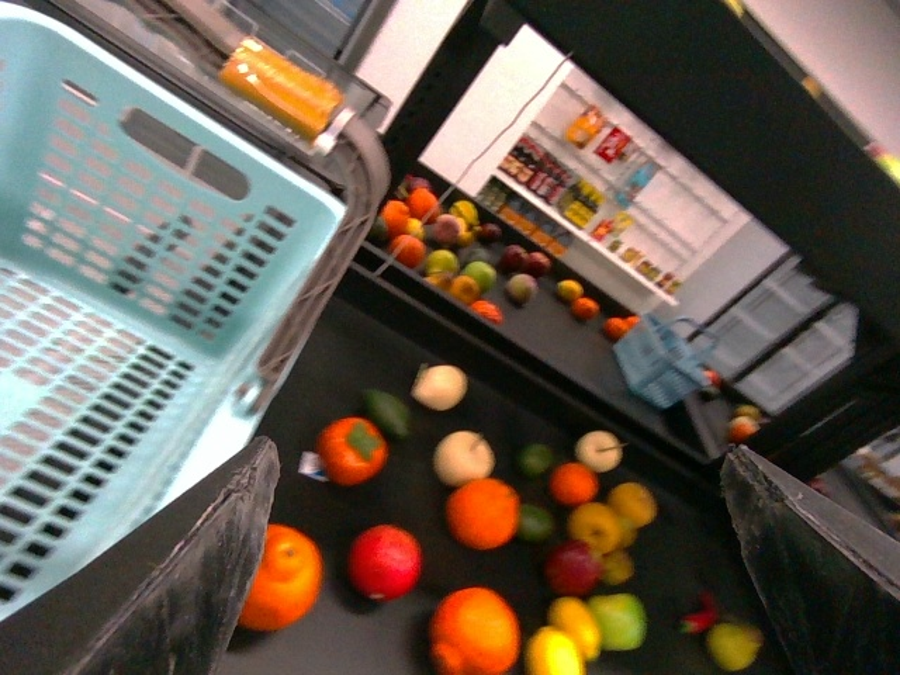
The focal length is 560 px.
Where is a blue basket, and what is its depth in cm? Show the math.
Position in the image: (661, 366)
Edge pixels: (634, 328), (699, 387)
Size in the image = √((699 − 634)² + (387 − 328)²) = 88 px
Physical size ≈ 27.1 cm
Depth = focal length × physical size / size in the image = 560 × 27.1 / 88 = 172.5 cm
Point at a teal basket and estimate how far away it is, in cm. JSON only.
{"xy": [161, 246], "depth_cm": 48.1}
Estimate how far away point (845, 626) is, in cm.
7.3
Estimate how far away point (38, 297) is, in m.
0.46
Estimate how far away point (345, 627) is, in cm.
59.3
